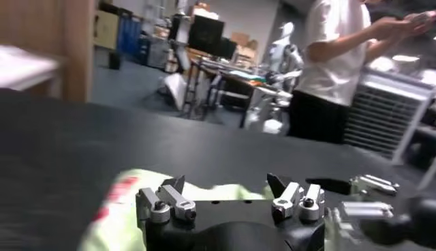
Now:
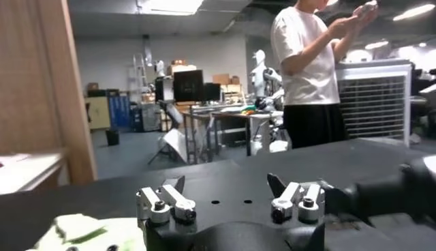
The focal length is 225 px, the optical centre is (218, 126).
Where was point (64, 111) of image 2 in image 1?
[71, 18]
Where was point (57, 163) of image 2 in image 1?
[52, 71]
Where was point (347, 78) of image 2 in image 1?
[367, 84]
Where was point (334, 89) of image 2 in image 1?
[350, 91]
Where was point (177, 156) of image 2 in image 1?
[173, 101]
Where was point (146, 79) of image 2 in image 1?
[164, 11]
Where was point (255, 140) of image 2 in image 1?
[252, 112]
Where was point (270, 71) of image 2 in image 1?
[292, 49]
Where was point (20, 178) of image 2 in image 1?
[11, 74]
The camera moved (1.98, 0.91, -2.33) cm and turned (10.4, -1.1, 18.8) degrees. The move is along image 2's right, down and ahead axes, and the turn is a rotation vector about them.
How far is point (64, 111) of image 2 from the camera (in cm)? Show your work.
Match in image 1: (71, 18)
Lens distortion: small
Corrected for the turn = (71, 18) rotated by (-10.4, 1.1, -18.8) degrees = (65, 113)
Shift in y = 113 - 111 = 2 px, too small to triangulate
Depth ≈ 117.0 cm
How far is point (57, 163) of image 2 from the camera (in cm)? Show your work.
Match in image 1: (52, 71)
Lens distortion: small
Corrected for the turn = (52, 71) rotated by (-10.4, 1.1, -18.8) degrees = (57, 167)
Shift in y = 167 - 163 = 4 px, too small to triangulate
Depth ≈ 94.2 cm
